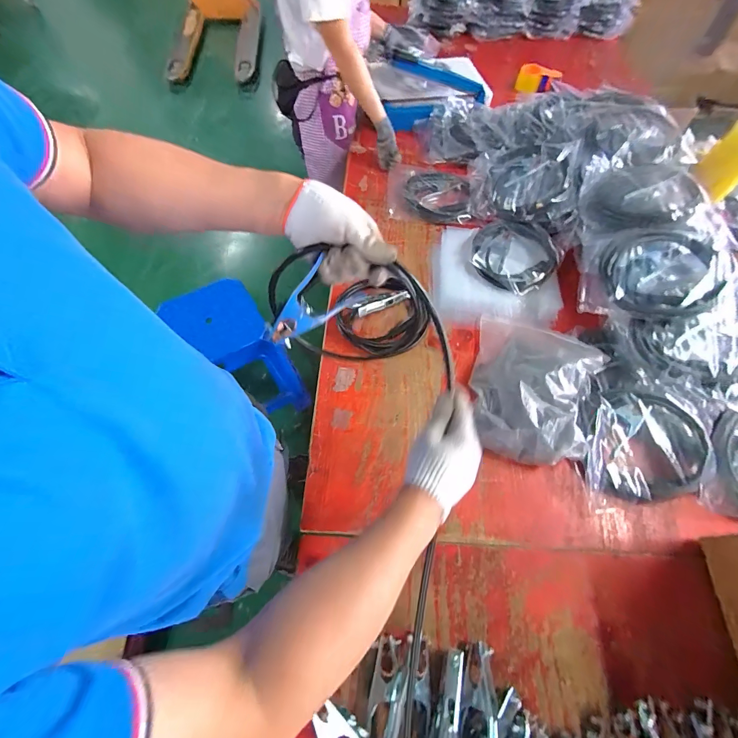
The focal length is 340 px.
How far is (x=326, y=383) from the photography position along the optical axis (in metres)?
0.791

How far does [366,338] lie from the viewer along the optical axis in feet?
2.748

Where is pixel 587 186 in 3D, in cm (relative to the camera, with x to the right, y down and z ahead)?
(56.8, -47.5, 89.5)

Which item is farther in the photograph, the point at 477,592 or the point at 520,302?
the point at 520,302

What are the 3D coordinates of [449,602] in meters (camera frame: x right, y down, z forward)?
(0.136, 0.395, 0.583)

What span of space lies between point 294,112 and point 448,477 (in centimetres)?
130.9

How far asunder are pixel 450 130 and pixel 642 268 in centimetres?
75.8

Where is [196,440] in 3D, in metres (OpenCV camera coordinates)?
(-0.160, 0.066, 0.320)

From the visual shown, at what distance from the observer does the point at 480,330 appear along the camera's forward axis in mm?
848

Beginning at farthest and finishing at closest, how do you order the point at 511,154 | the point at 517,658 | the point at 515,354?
1. the point at 511,154
2. the point at 515,354
3. the point at 517,658

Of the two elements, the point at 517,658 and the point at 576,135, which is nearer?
the point at 517,658

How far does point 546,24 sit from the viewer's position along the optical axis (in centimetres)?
159.5

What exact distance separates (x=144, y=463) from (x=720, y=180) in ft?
4.902

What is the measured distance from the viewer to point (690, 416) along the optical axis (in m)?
0.686

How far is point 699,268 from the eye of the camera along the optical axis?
786 millimetres

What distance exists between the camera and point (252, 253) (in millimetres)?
1822

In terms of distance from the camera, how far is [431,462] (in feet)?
1.368

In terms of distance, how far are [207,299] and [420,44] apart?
1317 mm

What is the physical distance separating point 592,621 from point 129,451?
2.490 ft

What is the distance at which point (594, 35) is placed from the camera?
162.6 cm

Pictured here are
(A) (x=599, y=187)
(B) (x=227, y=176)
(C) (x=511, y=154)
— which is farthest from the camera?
(C) (x=511, y=154)

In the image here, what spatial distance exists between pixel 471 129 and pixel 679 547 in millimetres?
1249

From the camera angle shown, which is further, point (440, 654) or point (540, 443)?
point (540, 443)
